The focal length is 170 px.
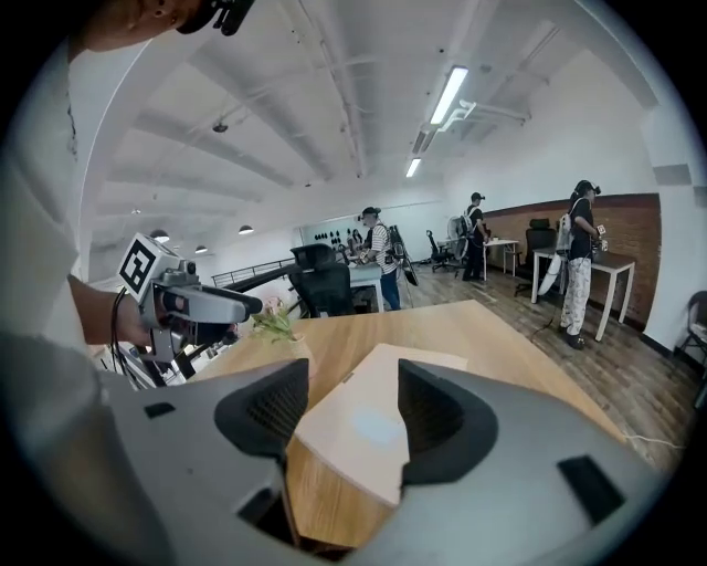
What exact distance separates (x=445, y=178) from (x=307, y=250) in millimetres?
5868

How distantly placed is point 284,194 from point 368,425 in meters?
6.471

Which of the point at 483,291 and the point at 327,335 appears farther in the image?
the point at 483,291

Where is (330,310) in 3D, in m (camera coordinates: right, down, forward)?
(-0.170, 0.232, 1.253)

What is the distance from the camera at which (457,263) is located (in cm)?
435.0

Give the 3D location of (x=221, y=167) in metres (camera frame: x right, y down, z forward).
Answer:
(-3.168, -2.706, 2.927)

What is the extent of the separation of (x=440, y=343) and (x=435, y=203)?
5.957 m

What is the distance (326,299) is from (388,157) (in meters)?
4.853

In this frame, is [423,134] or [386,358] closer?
[386,358]

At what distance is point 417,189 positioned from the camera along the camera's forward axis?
5.033 meters

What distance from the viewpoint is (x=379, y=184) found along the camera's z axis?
5094 millimetres

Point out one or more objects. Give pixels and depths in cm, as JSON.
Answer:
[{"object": "box", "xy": [359, 426], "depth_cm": 23.5}]

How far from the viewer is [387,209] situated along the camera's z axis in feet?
17.314

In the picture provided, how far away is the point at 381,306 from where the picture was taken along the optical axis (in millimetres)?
1662

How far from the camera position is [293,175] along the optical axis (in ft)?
14.795

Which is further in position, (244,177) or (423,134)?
(244,177)

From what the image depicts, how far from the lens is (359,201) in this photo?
5.262m

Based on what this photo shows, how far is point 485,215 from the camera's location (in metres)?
3.309
